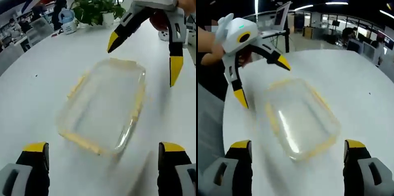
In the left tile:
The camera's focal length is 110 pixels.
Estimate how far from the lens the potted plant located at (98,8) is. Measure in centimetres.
It's 48.3 cm away.
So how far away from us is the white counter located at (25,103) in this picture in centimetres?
Around 30.4 cm.
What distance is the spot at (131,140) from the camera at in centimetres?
Somewhere near 17.8 cm.
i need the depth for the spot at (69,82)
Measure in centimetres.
That's 31.4 cm.
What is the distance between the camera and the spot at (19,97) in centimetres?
It's roughly 33.5 cm from the lens.
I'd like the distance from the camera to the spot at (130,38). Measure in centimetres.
It's 44.5 cm away.
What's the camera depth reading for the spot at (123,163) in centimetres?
Estimated at 15.5 cm.
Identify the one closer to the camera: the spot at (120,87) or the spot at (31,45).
The spot at (120,87) is the nearer one.
